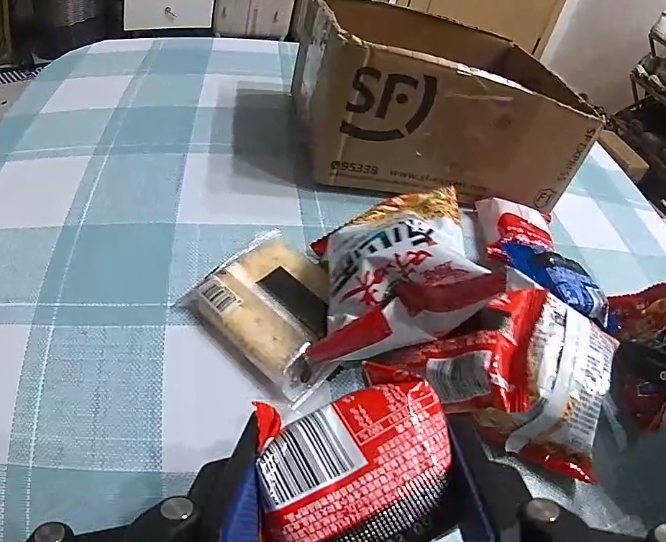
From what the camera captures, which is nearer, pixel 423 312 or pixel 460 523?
pixel 460 523

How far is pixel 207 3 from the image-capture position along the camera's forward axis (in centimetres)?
140.4

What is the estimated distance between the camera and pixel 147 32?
4.833 feet

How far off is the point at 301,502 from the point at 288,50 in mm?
506

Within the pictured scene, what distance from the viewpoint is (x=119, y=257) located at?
230 millimetres

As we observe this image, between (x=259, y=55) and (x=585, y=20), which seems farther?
(x=585, y=20)

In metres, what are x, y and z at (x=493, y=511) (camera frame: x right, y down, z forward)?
(0.032, 0.047, 0.074)

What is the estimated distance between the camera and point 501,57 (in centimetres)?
37.7

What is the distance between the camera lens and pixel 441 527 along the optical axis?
3.68 inches

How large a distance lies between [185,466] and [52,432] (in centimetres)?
6.5

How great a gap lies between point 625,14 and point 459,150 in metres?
2.338

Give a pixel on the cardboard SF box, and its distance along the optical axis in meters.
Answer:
(429, 104), 0.256 meters

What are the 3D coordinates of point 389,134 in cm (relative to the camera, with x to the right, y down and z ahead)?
(3.5, -8.7, 27.1)

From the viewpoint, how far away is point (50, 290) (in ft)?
0.673

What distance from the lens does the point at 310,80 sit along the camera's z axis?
1.010 feet

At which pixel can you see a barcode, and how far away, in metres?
[312,457], 0.098 metres

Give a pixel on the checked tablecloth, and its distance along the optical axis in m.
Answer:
(84, 306), 0.204 m

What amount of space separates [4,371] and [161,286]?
0.097 m

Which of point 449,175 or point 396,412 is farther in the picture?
point 449,175

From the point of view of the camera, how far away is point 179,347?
0.659ft
